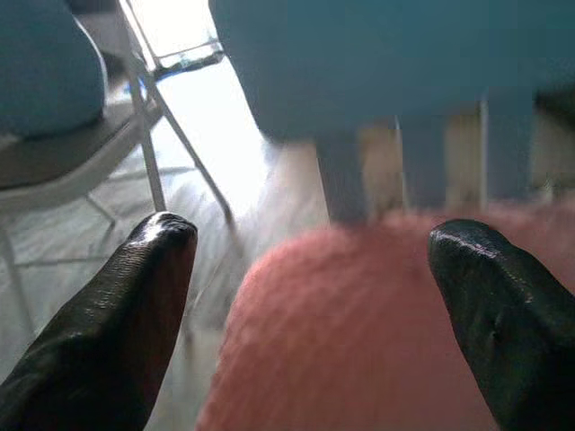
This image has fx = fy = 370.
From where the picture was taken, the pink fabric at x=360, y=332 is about 30 cm away.
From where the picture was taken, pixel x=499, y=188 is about 40 cm away.
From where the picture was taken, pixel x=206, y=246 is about 99 cm away.
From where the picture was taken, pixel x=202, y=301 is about 86 cm away.
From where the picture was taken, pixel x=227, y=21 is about 32 cm away.
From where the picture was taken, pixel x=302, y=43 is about 33 cm away.
